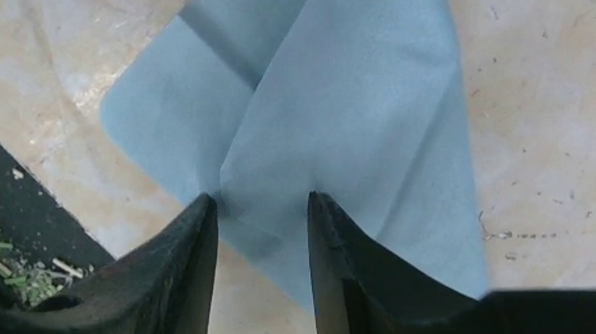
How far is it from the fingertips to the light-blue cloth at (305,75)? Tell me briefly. I estimate 1.5in.
